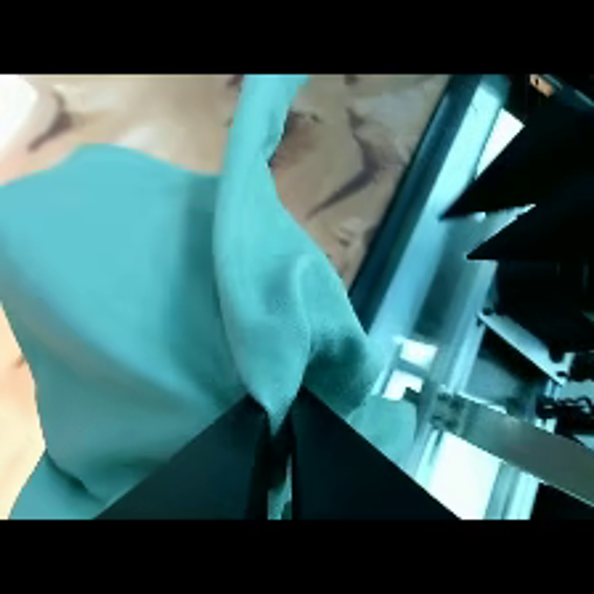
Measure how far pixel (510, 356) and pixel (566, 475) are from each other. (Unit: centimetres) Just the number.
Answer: 24.1
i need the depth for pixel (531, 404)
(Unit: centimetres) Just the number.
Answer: 67.7
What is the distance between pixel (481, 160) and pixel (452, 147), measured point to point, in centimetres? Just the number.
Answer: 4.3
